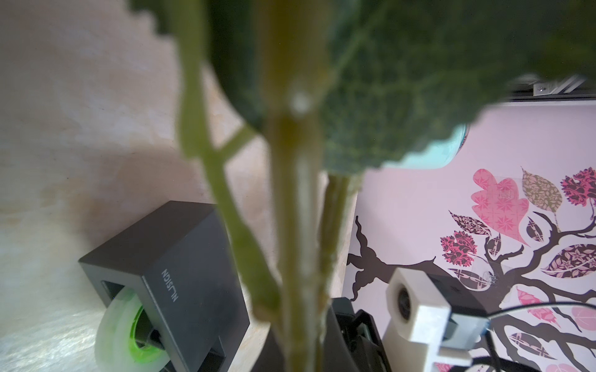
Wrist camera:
Operator: The gripper should point straight at the tape roll at (121, 355). How far must it move in each in-plane direction (inches)?
Robot: Left: 3.6 in, down: 1.4 in
